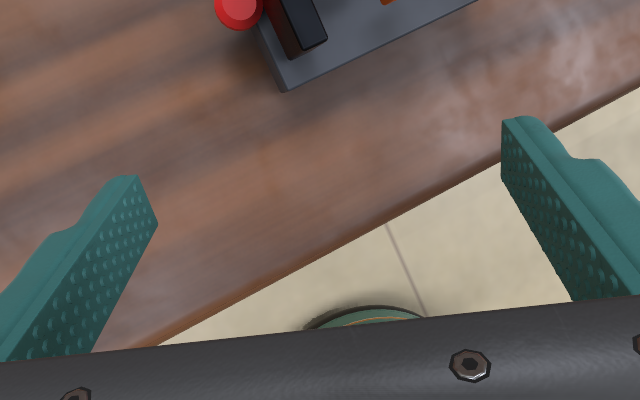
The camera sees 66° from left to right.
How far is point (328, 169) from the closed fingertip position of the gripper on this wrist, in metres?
0.174

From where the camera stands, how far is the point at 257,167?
0.315 metres

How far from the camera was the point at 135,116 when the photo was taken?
0.965 feet

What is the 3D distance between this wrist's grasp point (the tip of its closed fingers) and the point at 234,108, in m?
0.170

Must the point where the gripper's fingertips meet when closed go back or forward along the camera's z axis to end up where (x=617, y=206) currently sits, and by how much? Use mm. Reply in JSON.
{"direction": "back", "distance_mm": 55}

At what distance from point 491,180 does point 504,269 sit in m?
0.247

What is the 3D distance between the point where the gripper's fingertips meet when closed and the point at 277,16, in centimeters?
13.2

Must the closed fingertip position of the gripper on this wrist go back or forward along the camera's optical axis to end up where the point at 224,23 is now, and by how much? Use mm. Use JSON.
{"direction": "forward", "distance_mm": 111}

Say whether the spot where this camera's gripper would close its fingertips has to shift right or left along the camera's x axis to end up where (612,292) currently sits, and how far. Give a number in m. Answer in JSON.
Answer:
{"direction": "right", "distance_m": 0.052}

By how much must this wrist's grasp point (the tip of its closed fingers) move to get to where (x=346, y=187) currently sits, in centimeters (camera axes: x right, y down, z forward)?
(1.9, -0.1, 17.8)

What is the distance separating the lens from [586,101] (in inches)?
14.23

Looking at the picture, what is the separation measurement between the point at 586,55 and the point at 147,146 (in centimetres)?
31.3

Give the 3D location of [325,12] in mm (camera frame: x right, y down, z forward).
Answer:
(3, -107, 279)

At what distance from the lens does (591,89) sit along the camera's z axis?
361mm

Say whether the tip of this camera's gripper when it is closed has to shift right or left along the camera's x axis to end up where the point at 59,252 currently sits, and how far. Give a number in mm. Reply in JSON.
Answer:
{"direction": "left", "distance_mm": 63}

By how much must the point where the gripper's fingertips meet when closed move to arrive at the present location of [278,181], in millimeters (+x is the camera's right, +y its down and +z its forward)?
(-26, -4, 167)

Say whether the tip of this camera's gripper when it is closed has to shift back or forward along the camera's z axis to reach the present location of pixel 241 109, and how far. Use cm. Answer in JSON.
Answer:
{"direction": "forward", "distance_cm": 15.5}

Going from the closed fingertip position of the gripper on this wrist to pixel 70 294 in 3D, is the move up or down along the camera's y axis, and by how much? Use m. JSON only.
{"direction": "down", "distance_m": 0.029}

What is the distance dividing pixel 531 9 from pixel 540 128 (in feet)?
0.831

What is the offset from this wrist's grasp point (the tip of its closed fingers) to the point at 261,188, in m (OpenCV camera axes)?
(-0.037, 0.000, 0.166)
